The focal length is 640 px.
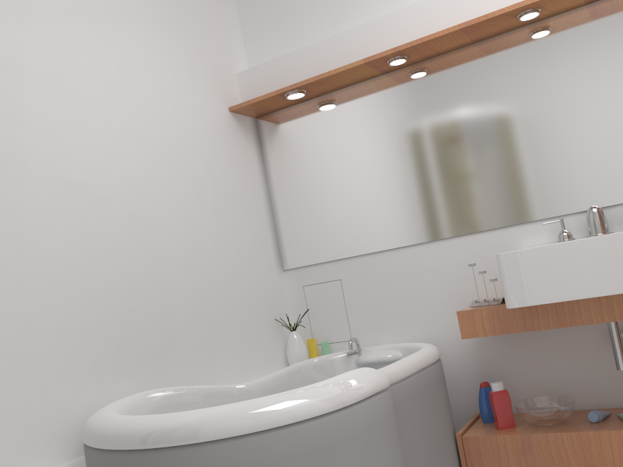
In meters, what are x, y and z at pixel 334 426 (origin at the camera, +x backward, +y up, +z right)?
(-1.74, -0.53, 0.06)

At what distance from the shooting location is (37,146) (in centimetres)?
228

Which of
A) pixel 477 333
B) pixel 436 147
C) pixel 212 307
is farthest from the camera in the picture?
pixel 436 147

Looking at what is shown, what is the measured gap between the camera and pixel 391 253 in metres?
3.31

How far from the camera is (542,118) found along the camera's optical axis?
2.95 m

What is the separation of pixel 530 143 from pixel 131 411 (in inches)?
81.9

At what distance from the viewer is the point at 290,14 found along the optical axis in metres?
3.57

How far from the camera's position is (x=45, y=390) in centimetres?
211

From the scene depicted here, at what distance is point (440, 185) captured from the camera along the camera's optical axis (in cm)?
317

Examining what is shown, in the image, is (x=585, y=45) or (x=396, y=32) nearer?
(x=585, y=45)

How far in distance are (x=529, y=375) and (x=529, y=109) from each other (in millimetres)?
1231

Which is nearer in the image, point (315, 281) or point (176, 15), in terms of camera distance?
point (176, 15)

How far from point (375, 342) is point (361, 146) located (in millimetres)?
1031

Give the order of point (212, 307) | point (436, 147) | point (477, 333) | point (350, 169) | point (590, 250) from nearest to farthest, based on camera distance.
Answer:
point (590, 250) → point (477, 333) → point (212, 307) → point (436, 147) → point (350, 169)

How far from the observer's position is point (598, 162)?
9.32 ft

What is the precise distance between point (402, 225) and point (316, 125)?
0.73m

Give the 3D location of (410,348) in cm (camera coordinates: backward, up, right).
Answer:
(-308, -55, 48)

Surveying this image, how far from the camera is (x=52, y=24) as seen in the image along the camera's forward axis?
2464 mm

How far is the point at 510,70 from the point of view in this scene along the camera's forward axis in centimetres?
301

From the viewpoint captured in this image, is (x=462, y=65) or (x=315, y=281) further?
(x=315, y=281)

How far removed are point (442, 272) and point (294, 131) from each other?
3.69 ft

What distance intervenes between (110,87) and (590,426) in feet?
7.94

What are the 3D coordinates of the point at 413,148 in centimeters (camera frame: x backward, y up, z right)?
(-324, 43, 51)
